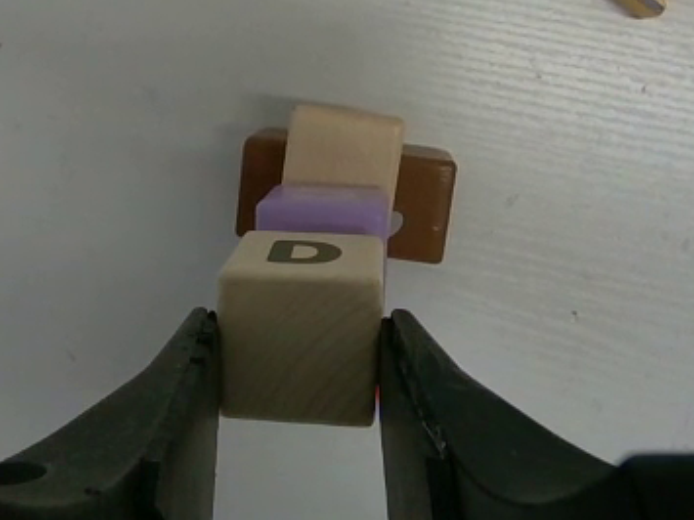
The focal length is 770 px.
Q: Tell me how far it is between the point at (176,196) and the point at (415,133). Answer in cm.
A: 7.9 cm
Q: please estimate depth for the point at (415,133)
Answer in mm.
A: 238 mm
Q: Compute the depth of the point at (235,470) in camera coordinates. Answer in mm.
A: 270 mm
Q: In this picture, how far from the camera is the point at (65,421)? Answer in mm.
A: 270 mm
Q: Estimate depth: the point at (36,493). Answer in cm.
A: 6.6 cm
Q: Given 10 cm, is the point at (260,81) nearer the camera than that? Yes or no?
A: No
